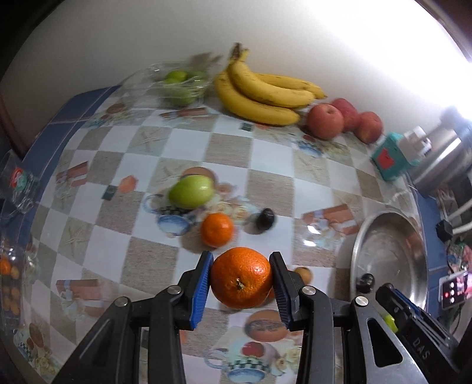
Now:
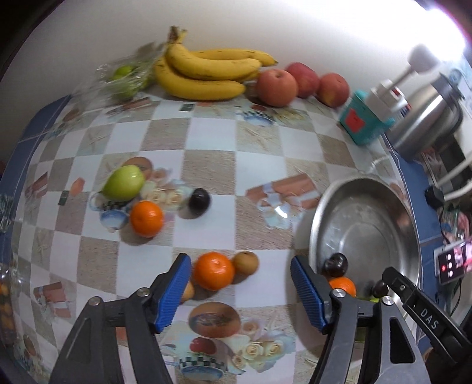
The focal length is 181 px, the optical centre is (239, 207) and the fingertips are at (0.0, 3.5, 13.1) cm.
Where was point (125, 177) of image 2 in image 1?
[195, 186]
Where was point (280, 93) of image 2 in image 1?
[329, 128]
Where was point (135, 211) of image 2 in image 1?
[207, 222]
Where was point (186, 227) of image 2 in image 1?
[250, 240]
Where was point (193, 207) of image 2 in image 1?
[260, 224]
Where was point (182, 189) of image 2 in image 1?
[246, 206]
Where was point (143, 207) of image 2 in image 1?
[216, 219]
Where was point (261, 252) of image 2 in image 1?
[312, 268]
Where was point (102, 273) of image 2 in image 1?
[155, 277]
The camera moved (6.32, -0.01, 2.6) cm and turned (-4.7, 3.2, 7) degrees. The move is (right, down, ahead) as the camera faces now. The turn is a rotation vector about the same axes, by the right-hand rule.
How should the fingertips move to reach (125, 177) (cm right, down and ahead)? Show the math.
Same point in image 1: (195, 186)
Lens distortion: too large to triangulate
Estimated depth ≈ 16.8 cm
Right of the camera ≈ -12.3 cm
Down from the camera ≈ -3.3 cm
From the fingertips = (right, down, depth) - fingertips = (-12.3, -3.3, 16.8) - (0.0, 3.5, 13.1) = (-12.3, -6.8, 3.7) cm
Between the fingers? no
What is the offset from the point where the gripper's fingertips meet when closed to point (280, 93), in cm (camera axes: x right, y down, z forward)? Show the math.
Same point in image 1: (329, 128)
Lens distortion: too large to triangulate
Estimated depth ≈ 24.7 cm
Right of the camera ≈ 6.8 cm
Down from the camera ≈ -18.6 cm
From the fingertips = (right, down, depth) - fingertips = (6.8, -18.6, 24.7) - (0.0, 3.5, 13.1) = (6.8, -22.1, 11.6) cm
Between the fingers? no
